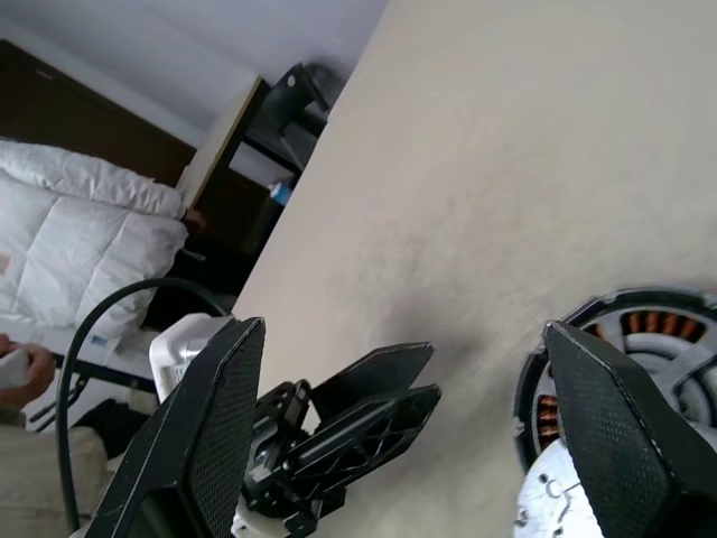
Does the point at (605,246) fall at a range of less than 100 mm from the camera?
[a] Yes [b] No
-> b
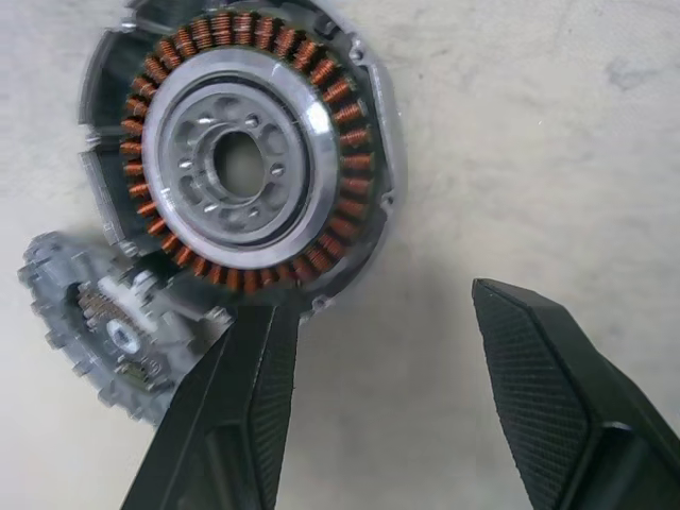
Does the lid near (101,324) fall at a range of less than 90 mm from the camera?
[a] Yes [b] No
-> b
